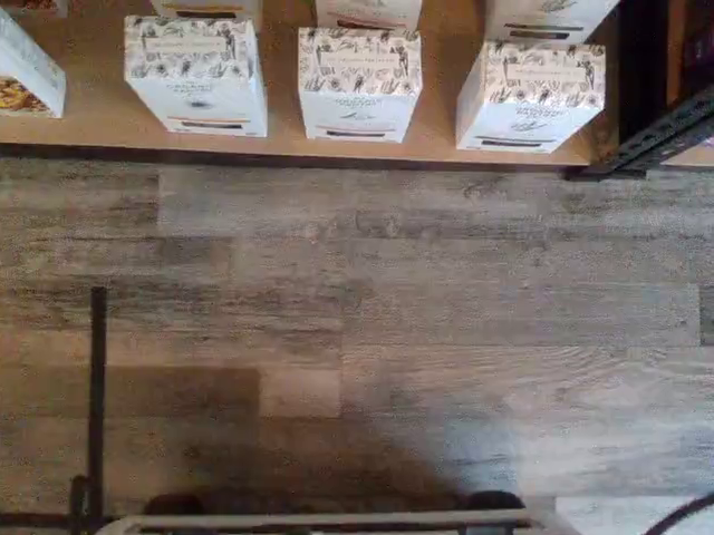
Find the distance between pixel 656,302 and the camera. approximately 36.2 inches
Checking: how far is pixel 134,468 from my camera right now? approximately 34.2 inches
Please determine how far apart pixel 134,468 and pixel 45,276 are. approximately 10.8 inches
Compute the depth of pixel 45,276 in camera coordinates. approximately 34.8 inches
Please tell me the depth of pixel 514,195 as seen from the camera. approximately 36.3 inches
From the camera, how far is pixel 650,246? approximately 36.4 inches
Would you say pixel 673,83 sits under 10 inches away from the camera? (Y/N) N
